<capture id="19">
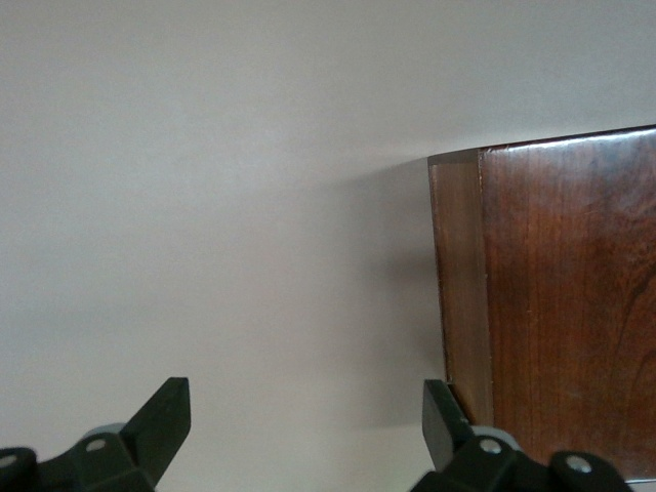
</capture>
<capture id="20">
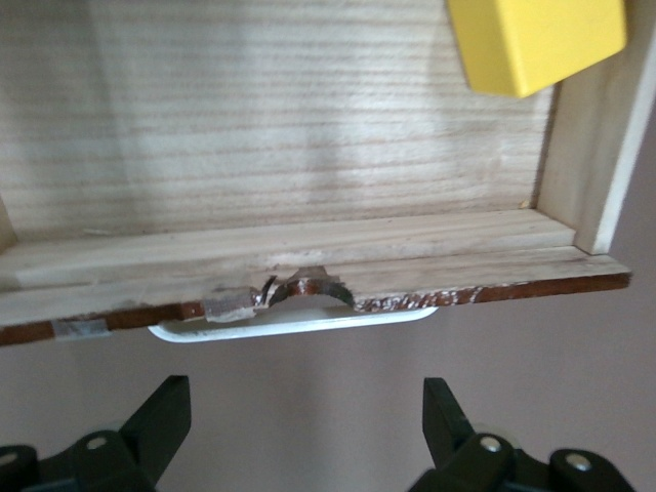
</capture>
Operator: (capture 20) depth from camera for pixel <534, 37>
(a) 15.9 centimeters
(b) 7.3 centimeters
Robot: (a) 15.9 centimeters
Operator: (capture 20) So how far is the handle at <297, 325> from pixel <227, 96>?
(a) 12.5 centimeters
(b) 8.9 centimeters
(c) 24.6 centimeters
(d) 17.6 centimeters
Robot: (a) 12.5 centimeters
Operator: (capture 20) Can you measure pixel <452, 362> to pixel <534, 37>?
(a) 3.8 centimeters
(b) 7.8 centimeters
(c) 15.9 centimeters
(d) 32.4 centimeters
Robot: (d) 32.4 centimeters
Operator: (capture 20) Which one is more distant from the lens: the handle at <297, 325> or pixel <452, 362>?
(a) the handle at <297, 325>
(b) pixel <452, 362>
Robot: (b) pixel <452, 362>
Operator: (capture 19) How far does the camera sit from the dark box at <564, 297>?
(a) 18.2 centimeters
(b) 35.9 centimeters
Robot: (b) 35.9 centimeters
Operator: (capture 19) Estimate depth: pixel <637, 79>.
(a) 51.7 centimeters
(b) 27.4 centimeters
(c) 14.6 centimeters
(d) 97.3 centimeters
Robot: (a) 51.7 centimeters
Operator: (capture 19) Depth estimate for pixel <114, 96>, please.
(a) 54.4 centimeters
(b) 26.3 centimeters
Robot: (a) 54.4 centimeters
